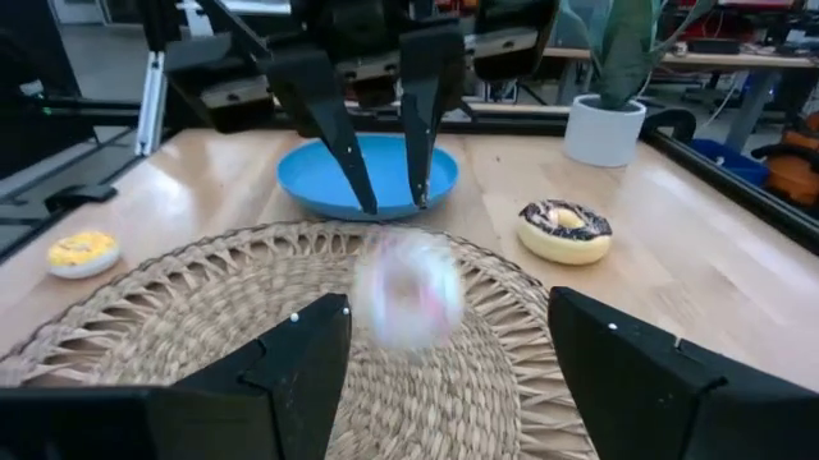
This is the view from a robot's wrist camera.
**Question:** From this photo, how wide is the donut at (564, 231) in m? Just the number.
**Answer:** 0.078

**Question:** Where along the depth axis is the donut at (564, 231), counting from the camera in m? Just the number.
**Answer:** 0.354

